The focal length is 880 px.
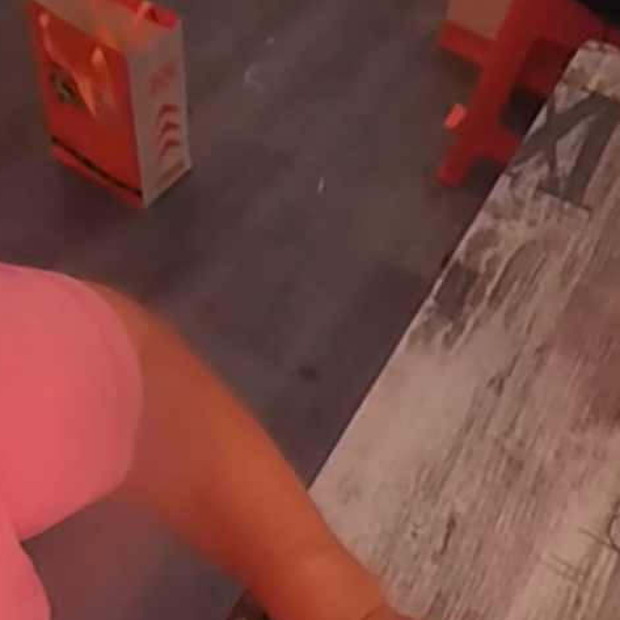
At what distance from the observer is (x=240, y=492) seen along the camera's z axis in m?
0.463

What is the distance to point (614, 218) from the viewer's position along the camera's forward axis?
72.5 cm

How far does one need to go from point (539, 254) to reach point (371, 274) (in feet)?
2.931

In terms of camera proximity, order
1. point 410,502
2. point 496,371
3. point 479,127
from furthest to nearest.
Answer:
point 479,127 → point 496,371 → point 410,502

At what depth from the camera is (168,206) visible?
64.64 inches

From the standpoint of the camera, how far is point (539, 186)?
730 mm

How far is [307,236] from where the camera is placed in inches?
63.54

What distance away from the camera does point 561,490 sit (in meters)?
0.577

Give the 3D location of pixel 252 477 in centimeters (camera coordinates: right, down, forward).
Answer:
(-3.0, 8.8, 46.6)

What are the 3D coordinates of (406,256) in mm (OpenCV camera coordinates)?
(175, -97, 1579)

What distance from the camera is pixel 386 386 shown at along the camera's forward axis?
2.025 ft

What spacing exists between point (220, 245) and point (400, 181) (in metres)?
0.379

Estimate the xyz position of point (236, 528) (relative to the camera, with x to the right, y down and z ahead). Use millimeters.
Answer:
(-38, 114, 462)

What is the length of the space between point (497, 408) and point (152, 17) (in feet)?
3.384

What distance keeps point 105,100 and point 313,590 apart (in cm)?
118.9

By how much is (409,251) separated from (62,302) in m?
1.190

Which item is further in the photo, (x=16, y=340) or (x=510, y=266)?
(x=510, y=266)

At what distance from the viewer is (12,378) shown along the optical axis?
386mm

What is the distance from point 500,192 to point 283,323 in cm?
91.7

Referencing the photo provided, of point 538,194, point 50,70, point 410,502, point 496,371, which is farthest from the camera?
point 50,70

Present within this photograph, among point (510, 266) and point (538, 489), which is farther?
point (510, 266)

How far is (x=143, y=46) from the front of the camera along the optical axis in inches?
56.87
